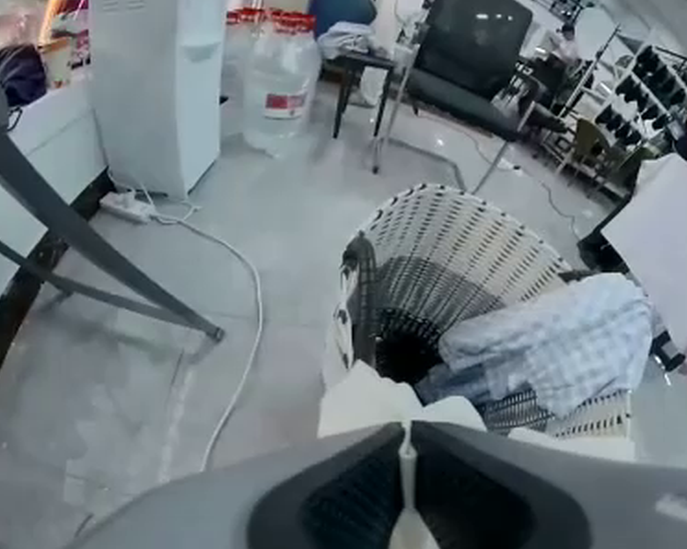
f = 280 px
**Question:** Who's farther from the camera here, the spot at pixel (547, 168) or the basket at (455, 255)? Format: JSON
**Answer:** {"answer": "spot at pixel (547, 168)"}

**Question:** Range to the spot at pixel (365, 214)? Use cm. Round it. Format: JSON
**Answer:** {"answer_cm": 101}

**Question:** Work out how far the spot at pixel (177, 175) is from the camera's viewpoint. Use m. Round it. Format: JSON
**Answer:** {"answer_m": 0.79}

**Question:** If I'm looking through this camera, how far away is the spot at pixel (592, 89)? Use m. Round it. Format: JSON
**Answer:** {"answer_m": 2.12}

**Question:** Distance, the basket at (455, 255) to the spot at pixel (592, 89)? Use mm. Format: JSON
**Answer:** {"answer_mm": 3793}

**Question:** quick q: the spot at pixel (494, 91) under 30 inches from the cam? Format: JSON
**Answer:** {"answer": false}

